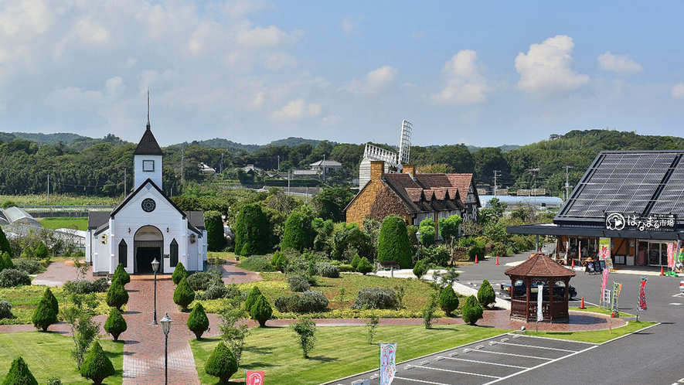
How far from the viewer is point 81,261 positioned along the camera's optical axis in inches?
2138

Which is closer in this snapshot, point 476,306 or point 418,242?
point 476,306

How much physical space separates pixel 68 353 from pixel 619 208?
40.8 m

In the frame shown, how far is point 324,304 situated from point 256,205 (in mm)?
28201

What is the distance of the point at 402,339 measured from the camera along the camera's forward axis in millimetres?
28062

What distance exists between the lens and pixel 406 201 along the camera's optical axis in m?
64.0

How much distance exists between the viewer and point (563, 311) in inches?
1236

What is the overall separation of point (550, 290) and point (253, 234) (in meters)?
33.0

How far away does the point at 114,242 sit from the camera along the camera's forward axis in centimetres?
4772

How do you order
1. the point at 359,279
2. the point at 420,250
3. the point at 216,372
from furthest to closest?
the point at 420,250 > the point at 359,279 > the point at 216,372

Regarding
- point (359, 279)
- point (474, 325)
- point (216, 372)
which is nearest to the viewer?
point (216, 372)

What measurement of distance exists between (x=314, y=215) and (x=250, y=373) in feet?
170

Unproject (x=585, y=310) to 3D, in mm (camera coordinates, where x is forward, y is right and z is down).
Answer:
(34562, 11065, 5357)

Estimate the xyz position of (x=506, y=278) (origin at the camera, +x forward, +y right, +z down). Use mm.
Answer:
(44812, 9701, 5078)

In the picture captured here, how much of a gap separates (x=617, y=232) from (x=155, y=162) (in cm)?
3155

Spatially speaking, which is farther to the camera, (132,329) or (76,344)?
(132,329)

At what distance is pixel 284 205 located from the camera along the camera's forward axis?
7606 cm

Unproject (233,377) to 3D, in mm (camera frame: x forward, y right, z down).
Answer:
(23062, -3305, 5614)

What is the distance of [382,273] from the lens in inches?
1950

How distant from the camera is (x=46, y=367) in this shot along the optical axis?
2348cm

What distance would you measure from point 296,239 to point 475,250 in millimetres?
13532

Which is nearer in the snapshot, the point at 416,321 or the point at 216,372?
the point at 216,372

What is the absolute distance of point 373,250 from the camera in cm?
5478
